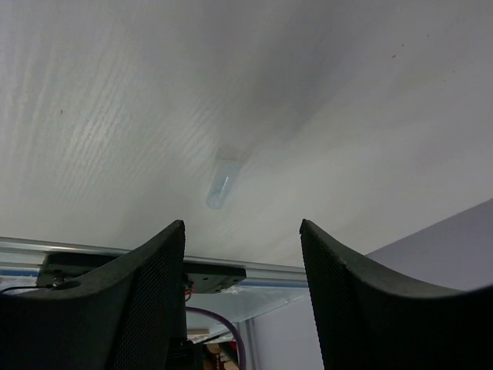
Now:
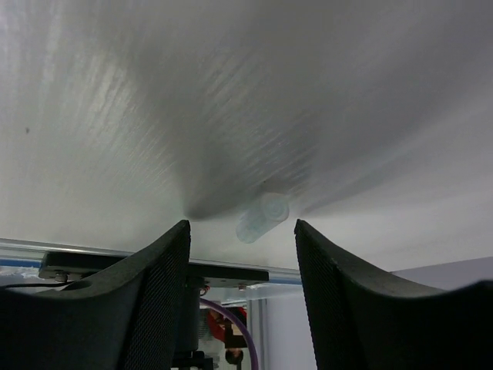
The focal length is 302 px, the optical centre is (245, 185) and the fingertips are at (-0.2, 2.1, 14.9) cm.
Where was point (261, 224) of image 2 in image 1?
[222, 185]
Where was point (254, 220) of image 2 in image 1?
[217, 184]
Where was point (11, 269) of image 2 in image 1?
[10, 279]
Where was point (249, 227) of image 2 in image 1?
[214, 192]
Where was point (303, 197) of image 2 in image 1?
[253, 162]
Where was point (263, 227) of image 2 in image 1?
[223, 189]
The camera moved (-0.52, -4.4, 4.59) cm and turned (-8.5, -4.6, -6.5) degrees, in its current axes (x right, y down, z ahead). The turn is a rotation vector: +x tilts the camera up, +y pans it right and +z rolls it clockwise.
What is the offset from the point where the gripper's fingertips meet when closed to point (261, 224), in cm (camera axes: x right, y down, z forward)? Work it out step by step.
Same point in image 1: (222, 185)
Lens distortion: small
Without the rotation = (222, 185) rotated by (8.5, 4.6, 6.5) degrees = (249, 139)
Disparity in y = 139 - 224 = -85 px
Pixels from centre = 139 - 185 = -46 px
Depth = (focal length × move down - pixels from centre × move ahead) / disparity = (302 × (-4.4) - (-46) × 4.59) / (-85) = (-1328.8 - (-211.14)) / (-85) = -1117.66 / (-85) = 13.1 cm
Right of the camera = (x - centre x) × depth / focal length = (261 - 245) × 13.1 / 302 = 0.7 cm
Down from the camera = (y - centre y) × depth / focal length = (224 - 185) × 13.1 / 302 = 1.7 cm
From the fingertips = (right, down, depth) - fingertips = (0.7, 1.7, 13.1) - (-0.2, 2.1, 14.9) = (0.9, -0.4, -1.8) cm
Between the fingers? maybe
